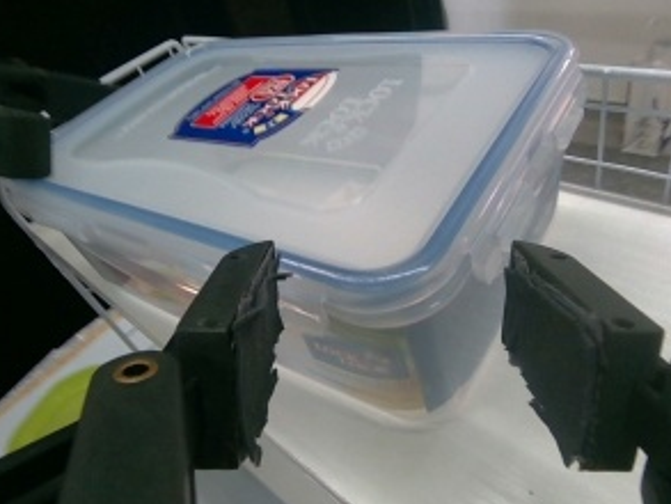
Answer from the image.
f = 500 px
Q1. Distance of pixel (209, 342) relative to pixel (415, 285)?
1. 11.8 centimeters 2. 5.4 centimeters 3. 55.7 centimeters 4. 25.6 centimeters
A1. 2.

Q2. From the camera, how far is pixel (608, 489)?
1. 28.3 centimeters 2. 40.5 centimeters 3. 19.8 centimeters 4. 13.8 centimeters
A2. 1.

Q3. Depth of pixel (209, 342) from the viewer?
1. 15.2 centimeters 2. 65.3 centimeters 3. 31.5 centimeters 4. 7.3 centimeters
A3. 4.

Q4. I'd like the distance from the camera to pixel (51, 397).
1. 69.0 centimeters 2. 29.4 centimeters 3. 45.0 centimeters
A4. 3.

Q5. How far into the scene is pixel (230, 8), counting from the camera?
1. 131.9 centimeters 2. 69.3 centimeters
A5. 1.

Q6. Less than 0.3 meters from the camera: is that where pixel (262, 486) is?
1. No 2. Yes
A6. 1.

